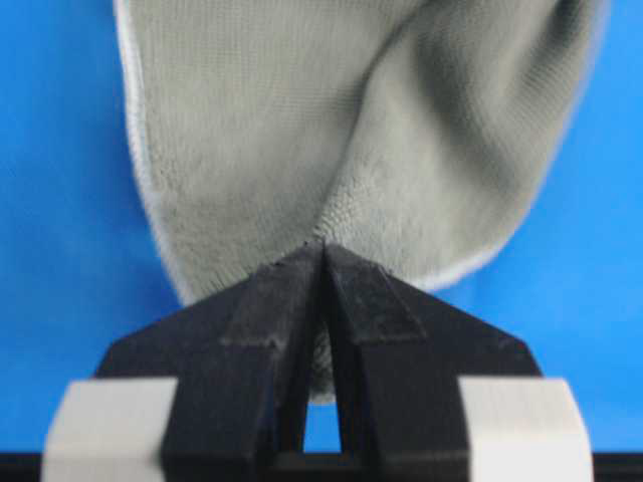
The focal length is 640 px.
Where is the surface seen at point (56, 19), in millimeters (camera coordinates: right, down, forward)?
(-92, -79, 231)

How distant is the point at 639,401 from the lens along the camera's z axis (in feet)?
0.824

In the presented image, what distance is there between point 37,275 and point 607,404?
0.723 feet

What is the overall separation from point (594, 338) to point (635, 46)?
121 mm

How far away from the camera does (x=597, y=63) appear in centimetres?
25.6

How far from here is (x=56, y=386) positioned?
22.4cm

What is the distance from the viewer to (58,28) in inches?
9.08

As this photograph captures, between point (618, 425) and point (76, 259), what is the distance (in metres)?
0.216

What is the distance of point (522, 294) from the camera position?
0.253 metres

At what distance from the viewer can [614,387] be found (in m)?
0.251

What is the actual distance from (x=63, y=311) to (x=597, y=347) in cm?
20.4

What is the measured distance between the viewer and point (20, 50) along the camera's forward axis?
0.747ft

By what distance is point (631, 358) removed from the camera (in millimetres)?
253

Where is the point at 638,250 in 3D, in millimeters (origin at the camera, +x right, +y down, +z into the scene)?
(133, 6, 259)

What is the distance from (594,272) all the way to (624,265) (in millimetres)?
13

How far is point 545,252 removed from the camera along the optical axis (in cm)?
25.5

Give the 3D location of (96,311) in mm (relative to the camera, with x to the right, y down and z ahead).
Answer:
(-76, 27, 229)

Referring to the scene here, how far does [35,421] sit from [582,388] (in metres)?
0.204
